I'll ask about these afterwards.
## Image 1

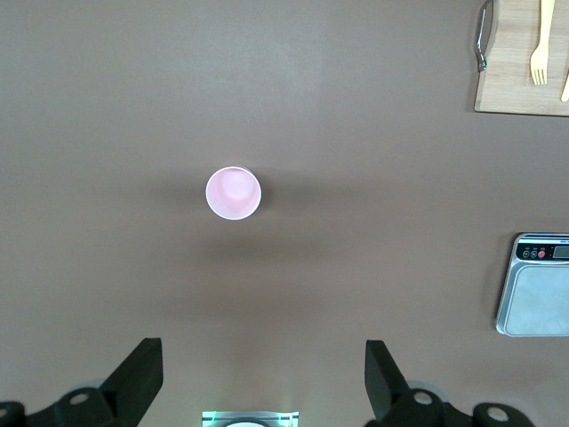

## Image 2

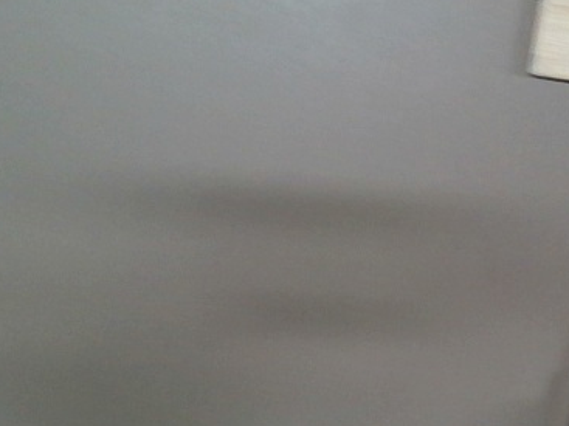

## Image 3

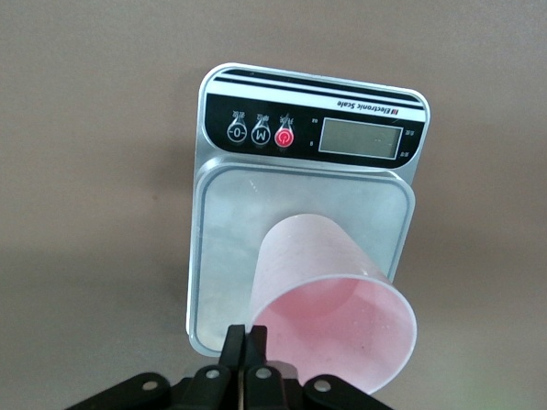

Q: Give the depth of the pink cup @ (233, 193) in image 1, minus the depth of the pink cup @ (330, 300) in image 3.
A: 340 mm
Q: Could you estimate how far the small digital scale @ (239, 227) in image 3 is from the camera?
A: 226 mm
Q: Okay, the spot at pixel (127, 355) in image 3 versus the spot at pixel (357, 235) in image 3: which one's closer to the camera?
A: the spot at pixel (357, 235) in image 3
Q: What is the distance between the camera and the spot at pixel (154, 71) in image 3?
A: 214 mm
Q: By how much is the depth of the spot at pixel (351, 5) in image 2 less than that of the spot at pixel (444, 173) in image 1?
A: 100 mm
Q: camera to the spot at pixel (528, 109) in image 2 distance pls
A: 489 mm
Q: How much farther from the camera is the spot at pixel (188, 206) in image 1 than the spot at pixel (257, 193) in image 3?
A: 344 mm
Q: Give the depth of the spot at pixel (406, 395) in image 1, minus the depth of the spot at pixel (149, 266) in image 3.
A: -153 mm
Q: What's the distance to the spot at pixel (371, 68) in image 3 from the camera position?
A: 236 mm
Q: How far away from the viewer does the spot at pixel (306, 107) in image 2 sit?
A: 494 mm
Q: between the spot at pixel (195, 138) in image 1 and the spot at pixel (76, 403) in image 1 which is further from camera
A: the spot at pixel (195, 138) in image 1
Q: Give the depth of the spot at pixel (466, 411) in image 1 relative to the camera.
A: 724 mm
